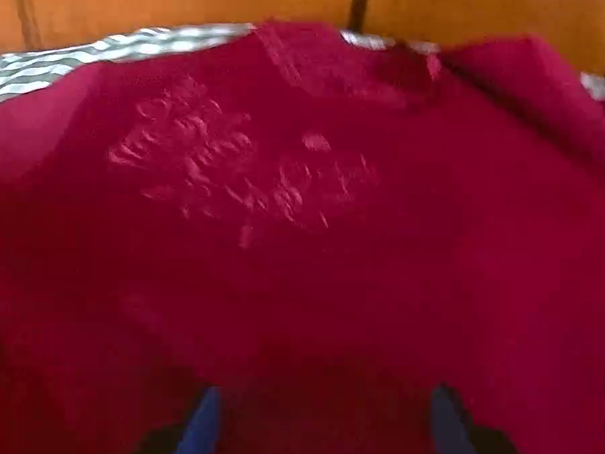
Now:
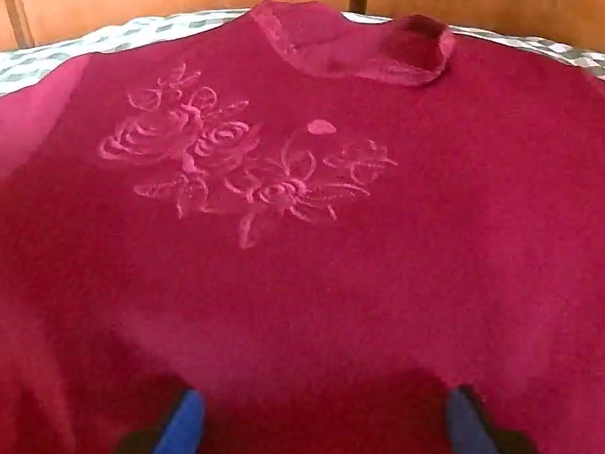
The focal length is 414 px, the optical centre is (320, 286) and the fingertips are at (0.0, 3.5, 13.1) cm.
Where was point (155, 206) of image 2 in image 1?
[162, 209]
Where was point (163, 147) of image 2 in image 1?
[169, 154]
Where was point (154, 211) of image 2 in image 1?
[162, 213]
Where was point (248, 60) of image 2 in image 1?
[251, 77]
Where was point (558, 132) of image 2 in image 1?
[541, 153]
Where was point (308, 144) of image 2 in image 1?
[305, 159]
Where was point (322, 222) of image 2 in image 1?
[316, 230]
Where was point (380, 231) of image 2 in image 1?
[370, 240]
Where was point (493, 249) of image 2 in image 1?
[475, 259]
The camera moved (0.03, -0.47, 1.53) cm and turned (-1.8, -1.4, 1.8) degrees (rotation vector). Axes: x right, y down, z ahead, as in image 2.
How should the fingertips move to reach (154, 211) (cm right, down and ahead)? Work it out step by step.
Same point in image 1: (162, 213)
Lens distortion: large, but it has little effect on this depth
Without the rotation = (162, 213) rotated by (1.8, 1.4, -1.8) degrees = (170, 205)
Shift in x = 170 - 154 = 16 px
Pixels from centre = 170 - 320 = -150 px
Depth = (focal length * move right - pixels from centre * move ahead) / shift = (414 * 0.03 - (-150) * 1.53) / 16 = (12.42 - (-229.5)) / 16 = 241.92 / 16 = 15.1 cm
Right of the camera ≈ -6.5 cm
Down from the camera ≈ -2.9 cm
Offset = (right, down, depth) - fingertips = (-6.5, -2.9, 15.1) - (0.0, 3.5, 13.1) = (-6.5, -6.4, 2.0) cm
Between the fingers? no
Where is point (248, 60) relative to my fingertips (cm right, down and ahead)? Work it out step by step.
Same point in image 1: (251, 77)
Lens distortion: too large to triangulate
Depth ≈ 20.2 cm
Right of the camera ≈ -4.0 cm
Down from the camera ≈ -12.5 cm
Offset = (right, down, depth) - fingertips = (-4.0, -12.5, 20.2) - (0.0, 3.5, 13.1) = (-4.0, -16.0, 7.1) cm
Between the fingers? no
